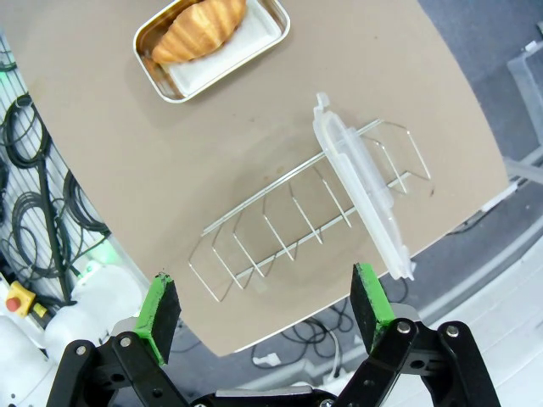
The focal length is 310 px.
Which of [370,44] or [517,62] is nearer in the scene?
[370,44]

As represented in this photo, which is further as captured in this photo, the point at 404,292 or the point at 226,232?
the point at 404,292

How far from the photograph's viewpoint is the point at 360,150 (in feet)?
1.300

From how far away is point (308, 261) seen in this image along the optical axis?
1.499 ft

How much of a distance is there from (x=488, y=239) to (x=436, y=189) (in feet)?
4.281

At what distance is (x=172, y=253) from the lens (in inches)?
18.44

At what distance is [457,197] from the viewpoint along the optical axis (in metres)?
0.415

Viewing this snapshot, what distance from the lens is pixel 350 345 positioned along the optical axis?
155.5 centimetres

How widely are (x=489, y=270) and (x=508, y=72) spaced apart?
1.050 meters

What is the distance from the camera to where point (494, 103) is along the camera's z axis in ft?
3.809

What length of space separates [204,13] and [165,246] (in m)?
0.343

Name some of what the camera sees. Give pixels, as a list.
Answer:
- wire rack [280,230]

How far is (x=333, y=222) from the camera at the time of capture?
0.437 m

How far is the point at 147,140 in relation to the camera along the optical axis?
42.2 cm

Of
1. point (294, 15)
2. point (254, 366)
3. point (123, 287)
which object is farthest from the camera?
point (254, 366)

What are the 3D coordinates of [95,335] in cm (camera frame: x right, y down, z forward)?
(-32.3, 22.9, 47.2)

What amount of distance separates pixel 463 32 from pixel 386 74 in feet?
3.964

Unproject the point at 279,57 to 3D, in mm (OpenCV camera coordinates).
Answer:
(11, -206, 382)
